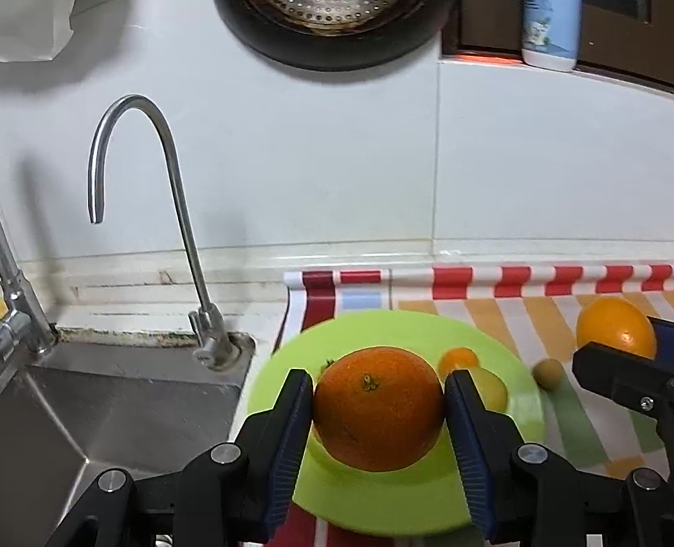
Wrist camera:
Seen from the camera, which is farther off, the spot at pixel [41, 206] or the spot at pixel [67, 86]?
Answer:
the spot at pixel [41, 206]
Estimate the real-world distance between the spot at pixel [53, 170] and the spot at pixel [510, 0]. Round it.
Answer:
56 centimetres
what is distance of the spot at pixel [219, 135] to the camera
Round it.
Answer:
36 centimetres
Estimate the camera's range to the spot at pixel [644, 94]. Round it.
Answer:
29 centimetres
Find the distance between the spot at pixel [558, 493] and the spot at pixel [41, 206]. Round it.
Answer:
57 centimetres
